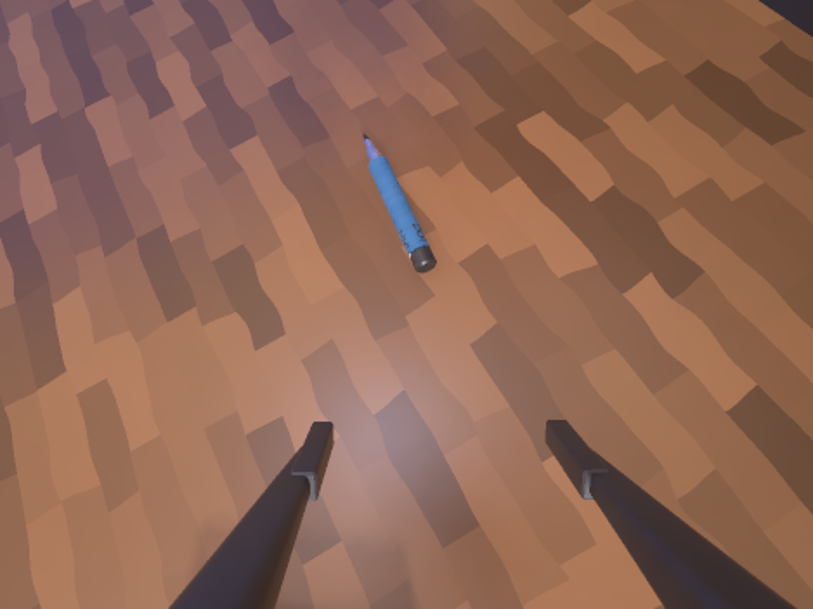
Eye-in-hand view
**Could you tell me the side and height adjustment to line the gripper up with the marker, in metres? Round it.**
left 0.01 m and up 0.06 m

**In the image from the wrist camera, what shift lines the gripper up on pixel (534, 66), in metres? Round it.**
right 0.07 m and up 0.15 m

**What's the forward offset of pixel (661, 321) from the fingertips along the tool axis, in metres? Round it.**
0.10 m

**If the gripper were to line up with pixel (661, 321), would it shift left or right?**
right

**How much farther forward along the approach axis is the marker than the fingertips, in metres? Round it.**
0.13 m

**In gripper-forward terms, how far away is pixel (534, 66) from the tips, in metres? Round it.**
0.19 m

